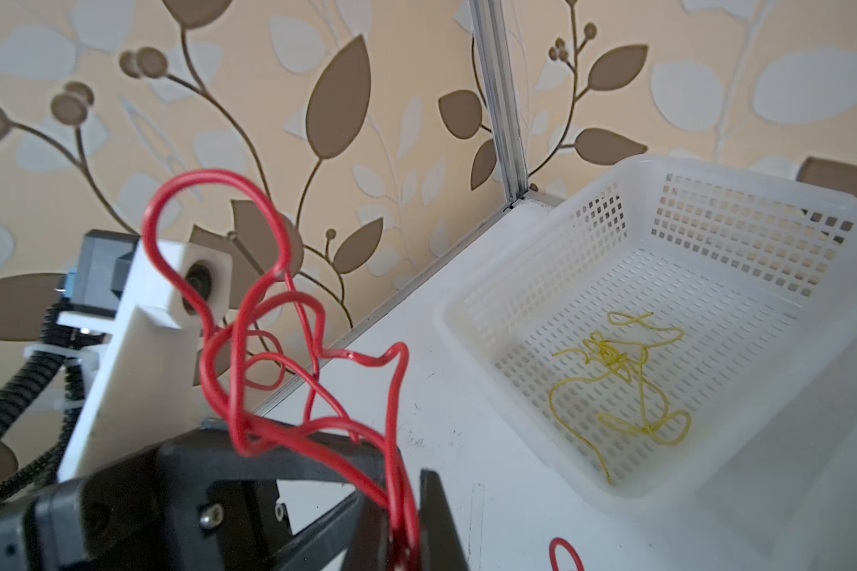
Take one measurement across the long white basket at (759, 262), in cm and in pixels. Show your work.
Real size: about 28.4 cm
Edges: (589, 184), (783, 405)
Apparent size = sqrt((783 - 589)^2 + (405 - 184)^2) = 294 px
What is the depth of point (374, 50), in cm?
49.0
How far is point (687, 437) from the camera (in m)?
0.331
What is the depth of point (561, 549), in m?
0.319
